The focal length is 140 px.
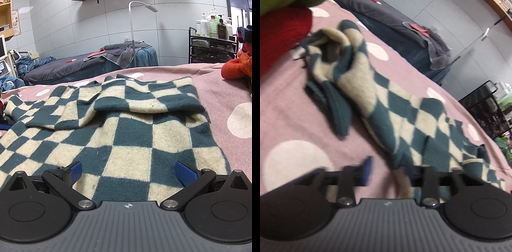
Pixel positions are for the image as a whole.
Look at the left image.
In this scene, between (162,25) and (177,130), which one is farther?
(162,25)

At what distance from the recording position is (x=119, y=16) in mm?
1244

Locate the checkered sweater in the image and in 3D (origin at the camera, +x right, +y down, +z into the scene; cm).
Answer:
(121, 124), at (-0.6, -0.2, 18.6)

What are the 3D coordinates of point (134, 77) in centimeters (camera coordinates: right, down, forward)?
(2.7, -15.1, 43.5)

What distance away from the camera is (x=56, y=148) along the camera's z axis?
200 millimetres

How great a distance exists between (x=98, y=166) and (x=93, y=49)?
1.833 meters

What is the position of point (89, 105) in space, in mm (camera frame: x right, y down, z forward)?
(-70, -40, 270)

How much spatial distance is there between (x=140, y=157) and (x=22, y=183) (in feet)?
0.374

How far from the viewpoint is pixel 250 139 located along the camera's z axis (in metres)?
0.126

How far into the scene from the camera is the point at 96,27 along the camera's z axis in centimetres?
142.9

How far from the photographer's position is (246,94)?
0.176 m

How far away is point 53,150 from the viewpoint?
197 mm

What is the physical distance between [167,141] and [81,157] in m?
0.106

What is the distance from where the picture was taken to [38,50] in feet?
6.795

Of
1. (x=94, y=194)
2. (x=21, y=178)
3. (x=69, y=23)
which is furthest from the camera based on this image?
(x=69, y=23)

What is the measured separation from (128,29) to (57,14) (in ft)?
4.092

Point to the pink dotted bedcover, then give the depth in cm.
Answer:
(245,135), 13.6 cm

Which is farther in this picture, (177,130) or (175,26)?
(175,26)

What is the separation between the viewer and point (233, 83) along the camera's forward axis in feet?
0.716
